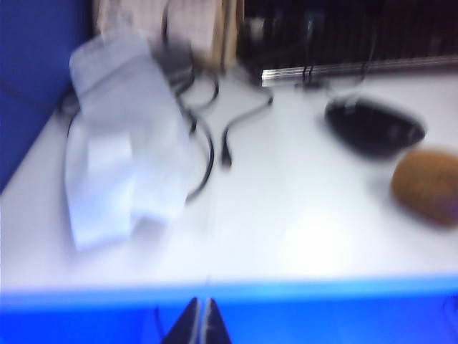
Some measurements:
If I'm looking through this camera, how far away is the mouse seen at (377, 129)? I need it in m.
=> 0.32 m
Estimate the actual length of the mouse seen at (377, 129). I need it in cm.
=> 10 cm
